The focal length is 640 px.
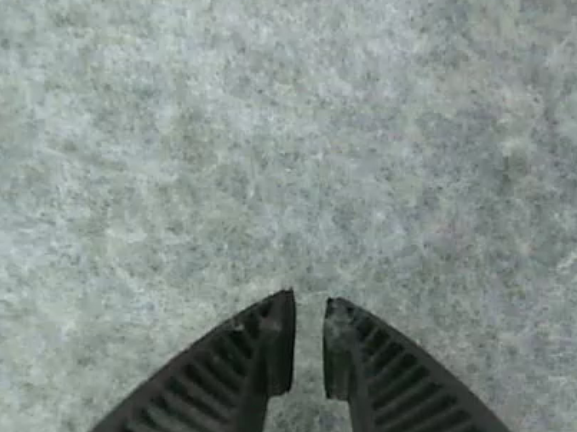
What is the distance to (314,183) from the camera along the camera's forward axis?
0.466 ft

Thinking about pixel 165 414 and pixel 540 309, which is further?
pixel 540 309

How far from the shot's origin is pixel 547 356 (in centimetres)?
14.2

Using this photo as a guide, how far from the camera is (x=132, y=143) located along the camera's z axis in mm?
142

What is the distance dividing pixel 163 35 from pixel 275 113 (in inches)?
1.15

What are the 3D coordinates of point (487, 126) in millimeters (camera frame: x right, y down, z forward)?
(45, -21, 144)

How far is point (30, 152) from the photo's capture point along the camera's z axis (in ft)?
0.46

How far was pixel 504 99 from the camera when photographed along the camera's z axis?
14.5 centimetres

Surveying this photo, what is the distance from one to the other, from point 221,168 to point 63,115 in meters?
0.03

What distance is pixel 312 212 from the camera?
14.1 cm

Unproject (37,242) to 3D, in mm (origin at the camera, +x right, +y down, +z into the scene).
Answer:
(-51, 5, 139)

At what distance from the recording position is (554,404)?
0.462 feet

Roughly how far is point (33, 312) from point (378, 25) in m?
0.10

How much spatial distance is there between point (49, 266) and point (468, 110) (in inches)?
3.79

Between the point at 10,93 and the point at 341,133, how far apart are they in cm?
7.0

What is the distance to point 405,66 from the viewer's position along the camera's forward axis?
14.4cm

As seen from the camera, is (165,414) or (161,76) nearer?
(165,414)

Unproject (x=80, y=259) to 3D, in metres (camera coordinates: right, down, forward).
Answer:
(-0.043, 0.009, 0.139)

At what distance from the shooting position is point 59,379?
13.7 centimetres
